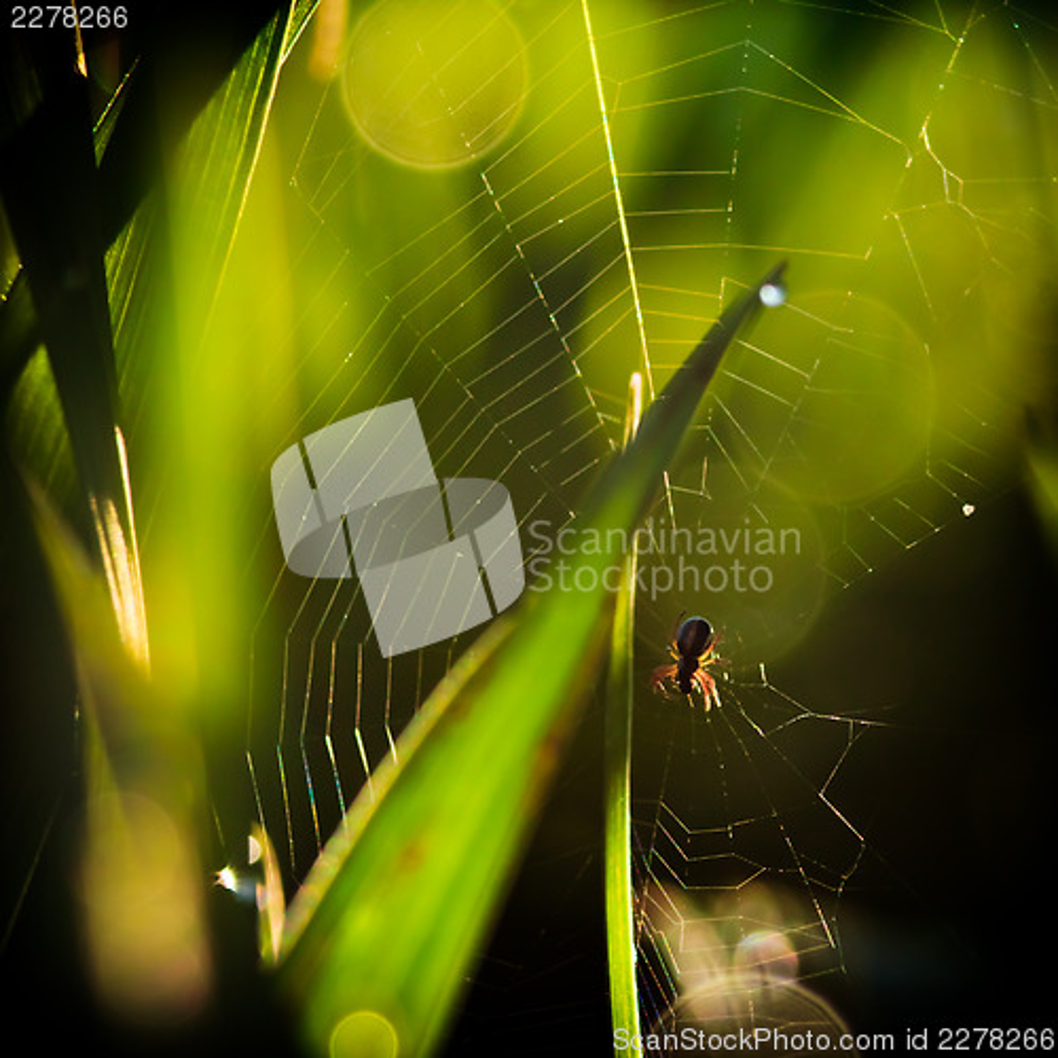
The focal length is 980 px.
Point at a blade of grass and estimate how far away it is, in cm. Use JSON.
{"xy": [623, 788], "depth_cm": 8.1}
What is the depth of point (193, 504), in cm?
7.7
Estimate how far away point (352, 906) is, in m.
0.07
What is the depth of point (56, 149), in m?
0.08
